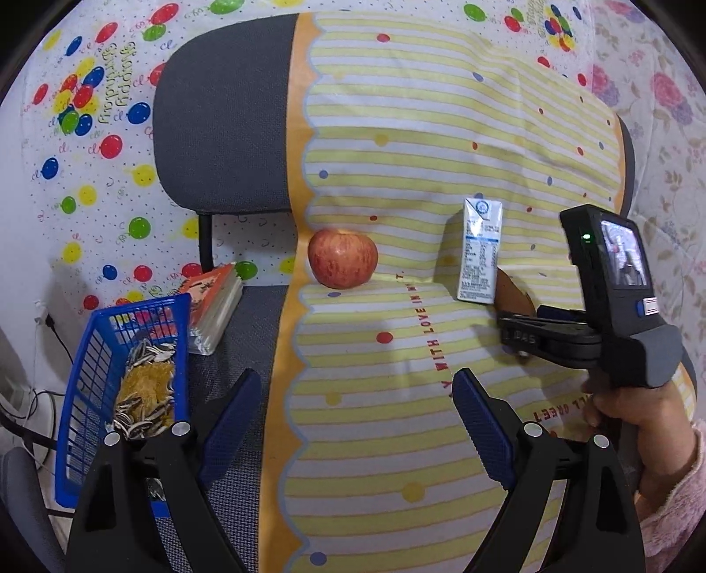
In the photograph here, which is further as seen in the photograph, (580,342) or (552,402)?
(552,402)

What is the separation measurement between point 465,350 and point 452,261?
143 mm

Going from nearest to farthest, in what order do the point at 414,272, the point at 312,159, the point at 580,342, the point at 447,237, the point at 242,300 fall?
the point at 580,342, the point at 312,159, the point at 242,300, the point at 447,237, the point at 414,272

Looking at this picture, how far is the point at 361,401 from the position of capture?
0.193 m

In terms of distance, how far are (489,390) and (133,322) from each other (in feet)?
1.002

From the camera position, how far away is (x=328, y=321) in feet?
0.866

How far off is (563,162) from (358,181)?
0.314 metres

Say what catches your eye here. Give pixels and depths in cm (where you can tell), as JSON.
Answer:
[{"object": "red apple", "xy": [342, 258], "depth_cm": 28.5}, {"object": "blue wire basket", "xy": [84, 366]}, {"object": "book", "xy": [216, 309], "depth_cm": 24.0}, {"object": "carton", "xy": [481, 251], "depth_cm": 25.0}, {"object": "scrap", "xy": [512, 295], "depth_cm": 27.1}]

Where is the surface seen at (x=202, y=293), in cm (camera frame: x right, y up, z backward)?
(-15.5, 0.7, -24.4)

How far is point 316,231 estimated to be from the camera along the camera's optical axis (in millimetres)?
326

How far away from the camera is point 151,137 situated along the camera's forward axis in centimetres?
27.5

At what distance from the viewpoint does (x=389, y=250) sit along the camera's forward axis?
0.340m

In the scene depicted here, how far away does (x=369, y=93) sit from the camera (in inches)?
8.98

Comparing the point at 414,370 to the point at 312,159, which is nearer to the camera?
the point at 414,370

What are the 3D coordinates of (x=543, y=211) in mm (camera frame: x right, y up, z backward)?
(285, 135, -324)

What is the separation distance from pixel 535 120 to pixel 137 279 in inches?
29.00

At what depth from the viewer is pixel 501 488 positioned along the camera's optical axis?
0.418ft

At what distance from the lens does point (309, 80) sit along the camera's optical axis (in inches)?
8.61
